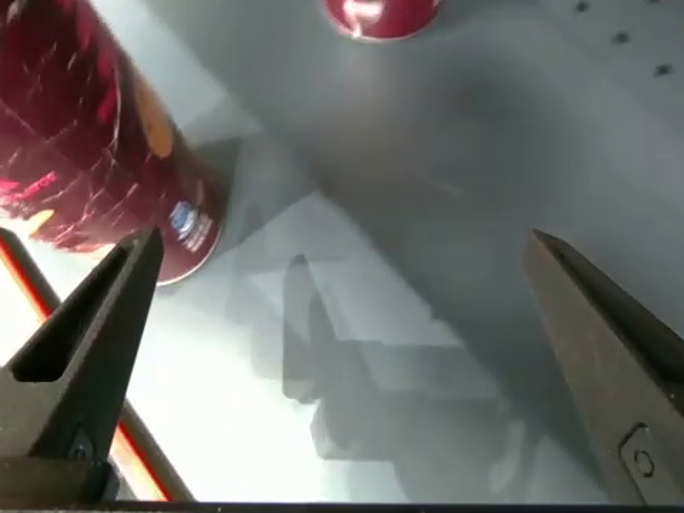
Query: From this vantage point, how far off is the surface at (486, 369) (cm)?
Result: 22.8 centimeters
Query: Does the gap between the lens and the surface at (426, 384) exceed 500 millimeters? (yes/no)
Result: No
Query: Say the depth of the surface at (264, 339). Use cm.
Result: 23.1 centimeters
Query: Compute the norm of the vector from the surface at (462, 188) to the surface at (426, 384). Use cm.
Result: 10.2 centimeters
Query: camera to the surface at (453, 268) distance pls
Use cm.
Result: 24.0 centimeters
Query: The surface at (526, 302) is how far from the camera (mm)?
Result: 236 millimeters
